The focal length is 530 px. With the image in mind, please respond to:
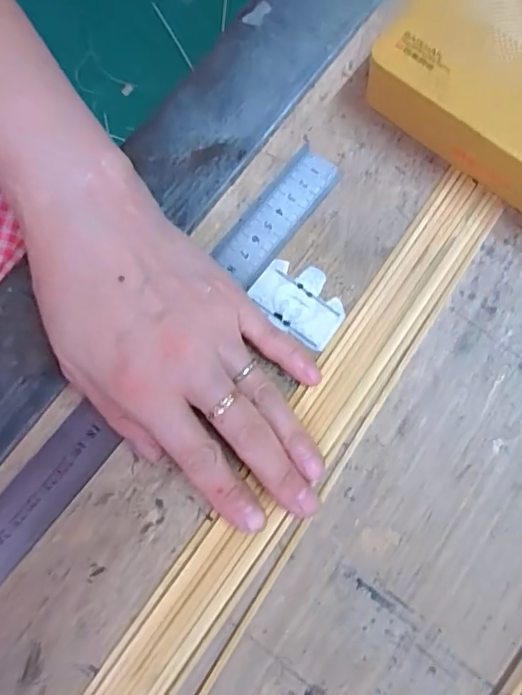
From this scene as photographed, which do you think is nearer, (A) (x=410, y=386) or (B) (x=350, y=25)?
(A) (x=410, y=386)

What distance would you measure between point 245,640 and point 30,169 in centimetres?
22.6

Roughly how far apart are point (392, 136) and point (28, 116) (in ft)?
0.568

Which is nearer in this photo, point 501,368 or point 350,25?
point 501,368

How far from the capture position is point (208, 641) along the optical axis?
247mm

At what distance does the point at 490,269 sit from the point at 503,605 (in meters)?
0.161

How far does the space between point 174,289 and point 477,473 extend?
0.166 meters

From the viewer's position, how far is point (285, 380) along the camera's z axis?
0.262 m

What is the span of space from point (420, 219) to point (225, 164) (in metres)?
0.108

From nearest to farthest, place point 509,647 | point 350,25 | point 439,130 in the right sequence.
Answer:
point 509,647 < point 439,130 < point 350,25

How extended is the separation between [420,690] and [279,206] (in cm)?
24.0

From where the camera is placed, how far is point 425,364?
253mm

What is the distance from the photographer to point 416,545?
9.51 inches

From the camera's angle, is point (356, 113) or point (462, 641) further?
point (356, 113)

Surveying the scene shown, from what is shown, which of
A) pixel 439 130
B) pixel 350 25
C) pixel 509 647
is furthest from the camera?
pixel 350 25

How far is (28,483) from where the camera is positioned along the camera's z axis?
27.1 centimetres

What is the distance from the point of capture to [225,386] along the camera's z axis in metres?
0.237

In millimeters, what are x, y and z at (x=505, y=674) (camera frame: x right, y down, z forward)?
(112, 146, 228)

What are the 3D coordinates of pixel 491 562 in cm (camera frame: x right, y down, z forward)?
(11.0, 10.0, 23.6)

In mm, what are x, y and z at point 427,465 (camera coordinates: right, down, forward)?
(83, 56, 246)

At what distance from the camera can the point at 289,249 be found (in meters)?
0.271

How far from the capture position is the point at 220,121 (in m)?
0.284

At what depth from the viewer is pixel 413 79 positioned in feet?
0.776
